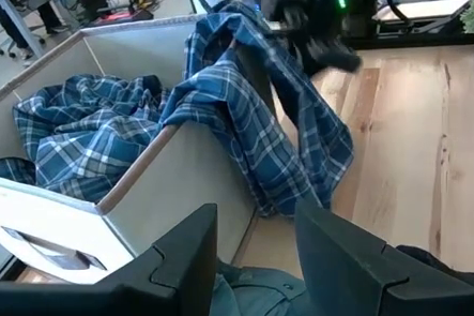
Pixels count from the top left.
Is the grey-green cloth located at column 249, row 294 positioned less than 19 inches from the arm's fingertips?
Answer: Yes
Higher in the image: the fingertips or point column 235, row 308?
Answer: The fingertips
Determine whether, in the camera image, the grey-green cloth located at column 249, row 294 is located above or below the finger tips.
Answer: Below
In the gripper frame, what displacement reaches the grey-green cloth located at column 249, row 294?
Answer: Right by 0.5 inches, down by 5.8 inches, forward by 5.2 inches
